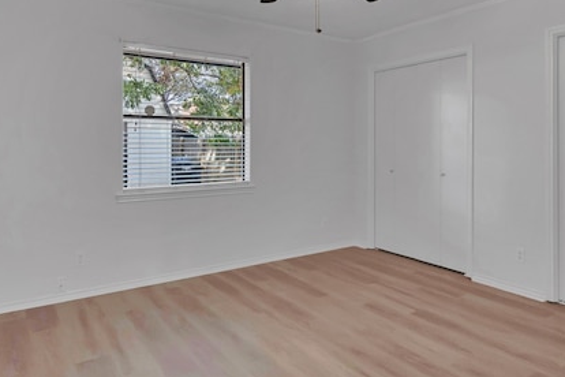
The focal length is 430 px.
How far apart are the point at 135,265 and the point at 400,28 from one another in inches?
143

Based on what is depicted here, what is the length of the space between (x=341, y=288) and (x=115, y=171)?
2253mm

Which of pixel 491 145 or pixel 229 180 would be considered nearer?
pixel 491 145

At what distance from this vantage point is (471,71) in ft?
12.7

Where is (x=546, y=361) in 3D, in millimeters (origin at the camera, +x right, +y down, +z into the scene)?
(1571, 1019, 2554)

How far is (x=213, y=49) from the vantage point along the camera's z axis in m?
4.24

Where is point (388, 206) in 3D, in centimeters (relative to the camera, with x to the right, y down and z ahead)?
(126, 21, 505)

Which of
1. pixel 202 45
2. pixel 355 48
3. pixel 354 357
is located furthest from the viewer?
pixel 355 48

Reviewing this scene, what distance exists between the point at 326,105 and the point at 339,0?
5.04ft

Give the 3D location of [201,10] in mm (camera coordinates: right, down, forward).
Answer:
(-779, -1720, 4059)

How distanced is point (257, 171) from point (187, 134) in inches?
33.0

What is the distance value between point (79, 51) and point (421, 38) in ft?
10.8

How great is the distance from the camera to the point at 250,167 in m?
4.58

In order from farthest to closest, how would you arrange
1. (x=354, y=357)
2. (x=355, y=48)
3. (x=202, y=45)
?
(x=355, y=48)
(x=202, y=45)
(x=354, y=357)

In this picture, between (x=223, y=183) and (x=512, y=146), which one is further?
(x=223, y=183)

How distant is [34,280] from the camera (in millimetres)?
3604

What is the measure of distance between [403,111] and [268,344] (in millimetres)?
3006

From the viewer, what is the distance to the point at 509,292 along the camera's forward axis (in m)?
3.70

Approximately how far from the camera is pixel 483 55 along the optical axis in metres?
3.78

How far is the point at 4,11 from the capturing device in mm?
3303

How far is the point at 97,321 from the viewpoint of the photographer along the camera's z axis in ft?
10.9

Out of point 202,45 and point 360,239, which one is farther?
point 360,239

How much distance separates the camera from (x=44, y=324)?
10.8ft
